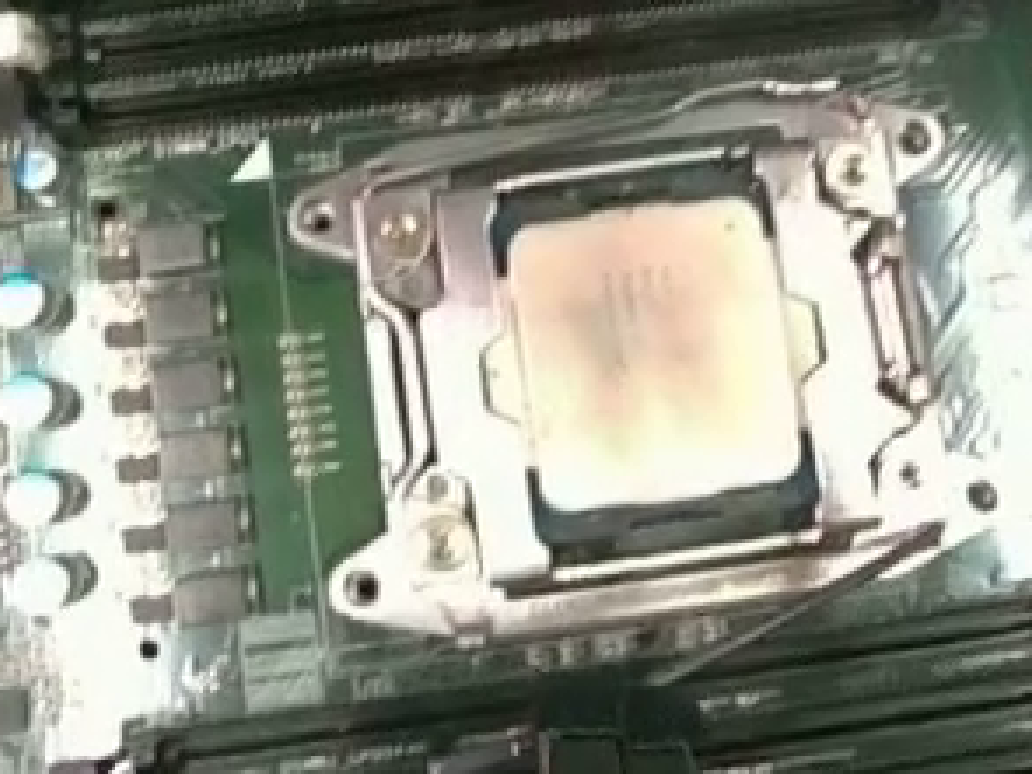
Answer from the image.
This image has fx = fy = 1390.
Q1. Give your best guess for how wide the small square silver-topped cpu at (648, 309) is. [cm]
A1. 4.0 cm

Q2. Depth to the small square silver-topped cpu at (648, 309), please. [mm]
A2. 208 mm

